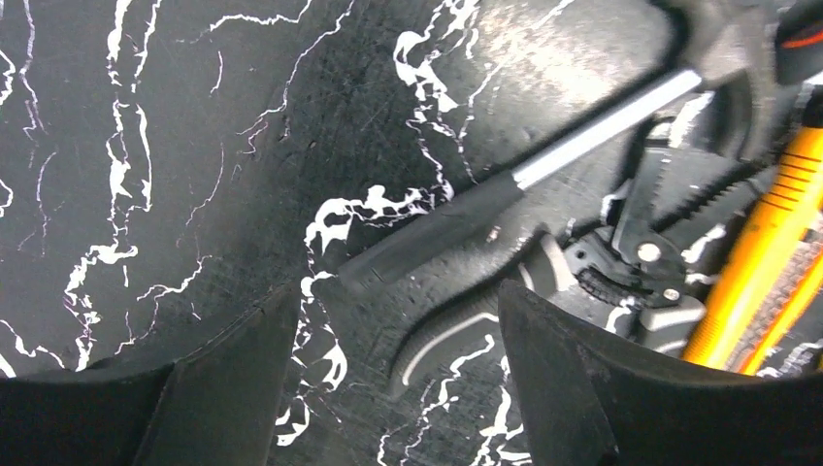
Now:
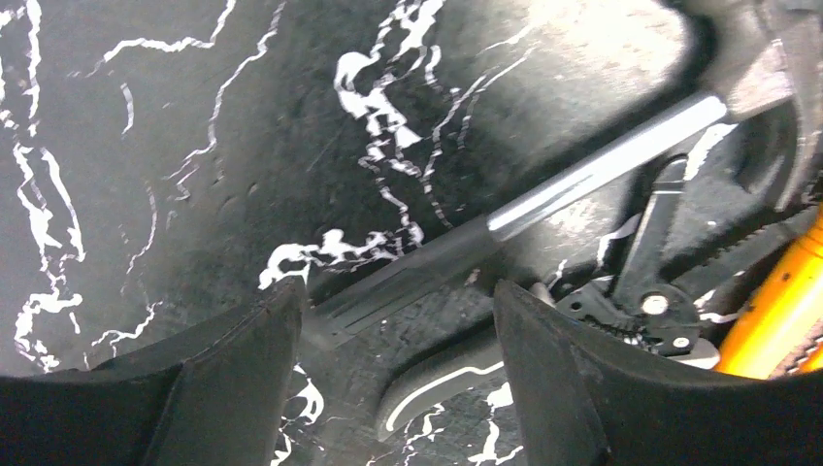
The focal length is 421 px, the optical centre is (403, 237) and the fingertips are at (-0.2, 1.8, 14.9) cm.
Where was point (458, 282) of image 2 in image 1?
[480, 236]
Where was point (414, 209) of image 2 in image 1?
[448, 167]
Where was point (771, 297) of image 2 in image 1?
[745, 251]
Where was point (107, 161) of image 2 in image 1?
[190, 117]
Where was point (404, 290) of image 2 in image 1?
[430, 246]
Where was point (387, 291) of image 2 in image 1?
[416, 247]
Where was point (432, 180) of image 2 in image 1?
[464, 141]
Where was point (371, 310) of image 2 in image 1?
[400, 265]
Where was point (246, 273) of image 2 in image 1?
[294, 226]
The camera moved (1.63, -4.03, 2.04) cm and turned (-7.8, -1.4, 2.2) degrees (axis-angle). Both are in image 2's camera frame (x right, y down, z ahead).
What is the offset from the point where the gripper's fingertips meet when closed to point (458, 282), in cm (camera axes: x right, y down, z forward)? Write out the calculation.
In image 1: (480, 236)
Lens distortion: small
Without the rotation = (480, 236) rotated by (7.8, 1.4, -2.2) degrees = (490, 175)
Disparity in y = 175 − 282 = -107 px
Pixels from centre = 175 − 237 = -62 px
Depth = (focal length × move down − pixels from centre × move ahead) / disparity = (421 × (-4.03) − (-62) × 2.04) / (-107) = (-1696.63 − (-126.48)) / (-107) = -1570.15 / (-107) = 14.7 cm
Right of the camera = (x − centre x) × depth / focal length = (458 − 403) × 14.7 / 421 = 1.9 cm
Down from the camera = (y − centre y) × depth / focal length = (282 − 237) × 14.7 / 421 = 1.6 cm
Offset = (right, down, depth) − fingertips = (1.9, 1.6, 14.7) − (-0.2, 1.8, 14.9) = (2.1, -0.2, -0.2) cm
If I closed now, would that point be between the fingertips? maybe
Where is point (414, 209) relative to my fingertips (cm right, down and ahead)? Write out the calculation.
In image 1: (448, 167)
Lens distortion: small
Without the rotation = (448, 167) rotated by (7.8, 1.4, -2.2) degrees = (456, 104)
Disparity in y = 104 − 209 = -105 px
Pixels from centre = 104 − 237 = -133 px
Depth = (focal length × move down − pixels from centre × move ahead) / disparity = (421 × (-4.03) − (-133) × 2.04) / (-105) = (-1696.63 − (-271.32)) / (-105) = -1425.31 / (-105) = 13.6 cm
Right of the camera = (x − centre x) × depth / focal length = (414 − 403) × 13.6 / 421 = 0.4 cm
Down from the camera = (y − centre y) × depth / focal length = (209 − 237) × 13.6 / 421 = -0.9 cm
Offset = (right, down, depth) − fingertips = (0.4, -0.9, 13.6) − (-0.2, 1.8, 14.9) = (0.6, -2.7, -1.3) cm
If I closed now, would that point be between the fingertips? no
